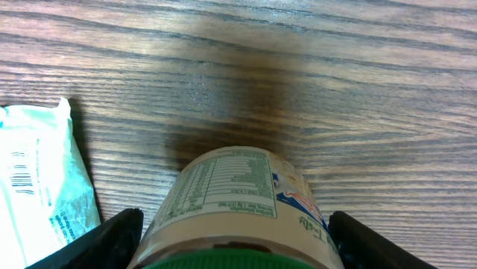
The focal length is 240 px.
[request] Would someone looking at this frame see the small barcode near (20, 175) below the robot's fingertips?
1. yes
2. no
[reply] 2
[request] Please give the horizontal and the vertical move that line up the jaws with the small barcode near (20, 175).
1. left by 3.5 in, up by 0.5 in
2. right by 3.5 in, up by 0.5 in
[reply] 1
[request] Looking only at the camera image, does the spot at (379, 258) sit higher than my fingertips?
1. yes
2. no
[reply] 2
